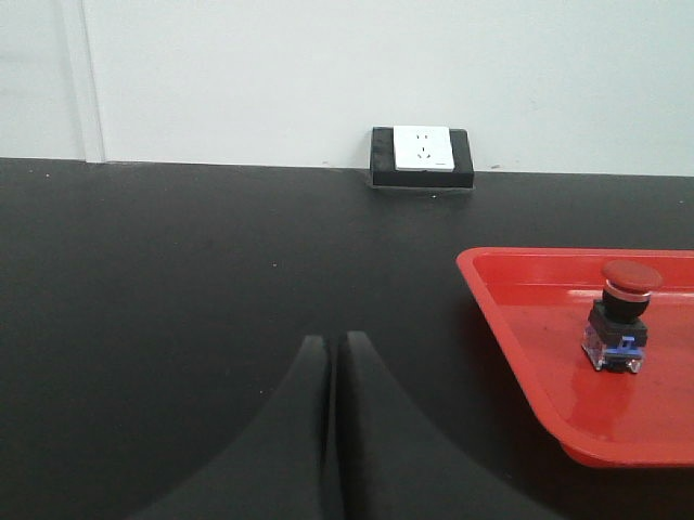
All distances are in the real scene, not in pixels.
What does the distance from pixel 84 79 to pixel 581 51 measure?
732 mm

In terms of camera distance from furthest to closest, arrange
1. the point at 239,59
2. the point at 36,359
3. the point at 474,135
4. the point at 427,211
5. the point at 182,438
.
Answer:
the point at 474,135
the point at 239,59
the point at 427,211
the point at 36,359
the point at 182,438

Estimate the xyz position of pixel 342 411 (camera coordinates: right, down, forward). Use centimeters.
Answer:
(0.1, 3.3, 10.1)

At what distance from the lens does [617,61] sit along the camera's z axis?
79.3 centimetres

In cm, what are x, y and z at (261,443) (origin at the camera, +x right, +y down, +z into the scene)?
(-1.0, 2.8, 7.3)

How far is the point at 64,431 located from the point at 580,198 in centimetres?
67.9

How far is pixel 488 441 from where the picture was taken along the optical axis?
1.073ft

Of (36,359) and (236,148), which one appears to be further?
(236,148)

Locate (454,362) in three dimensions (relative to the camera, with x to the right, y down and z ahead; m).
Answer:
(0.088, 0.094, 0.398)

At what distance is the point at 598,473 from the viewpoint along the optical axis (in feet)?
1.007

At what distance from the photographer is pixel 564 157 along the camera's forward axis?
2.802ft

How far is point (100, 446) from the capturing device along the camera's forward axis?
1.037ft

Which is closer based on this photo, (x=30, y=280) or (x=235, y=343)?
(x=235, y=343)

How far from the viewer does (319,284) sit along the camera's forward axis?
1.650 feet

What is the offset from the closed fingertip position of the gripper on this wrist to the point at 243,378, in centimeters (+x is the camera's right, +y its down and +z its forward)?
(-6.6, 7.0, 25.6)

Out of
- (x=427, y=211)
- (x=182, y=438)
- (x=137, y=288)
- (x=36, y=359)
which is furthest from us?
(x=427, y=211)

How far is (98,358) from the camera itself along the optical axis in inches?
15.41

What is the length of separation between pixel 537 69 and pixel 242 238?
20.34 inches

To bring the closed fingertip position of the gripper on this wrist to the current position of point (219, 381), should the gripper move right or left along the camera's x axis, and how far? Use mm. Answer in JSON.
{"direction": "left", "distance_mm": 81}

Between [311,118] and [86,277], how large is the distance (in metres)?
0.438

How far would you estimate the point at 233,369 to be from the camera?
38.3 cm

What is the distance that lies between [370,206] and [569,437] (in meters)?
0.441

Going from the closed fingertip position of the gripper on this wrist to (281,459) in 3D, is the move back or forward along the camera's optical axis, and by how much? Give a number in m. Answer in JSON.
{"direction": "back", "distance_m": 0.052}

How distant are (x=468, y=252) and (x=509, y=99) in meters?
0.410

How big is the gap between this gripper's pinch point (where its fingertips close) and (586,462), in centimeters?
22.7

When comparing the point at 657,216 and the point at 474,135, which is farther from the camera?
the point at 474,135

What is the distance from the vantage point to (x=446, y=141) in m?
0.799
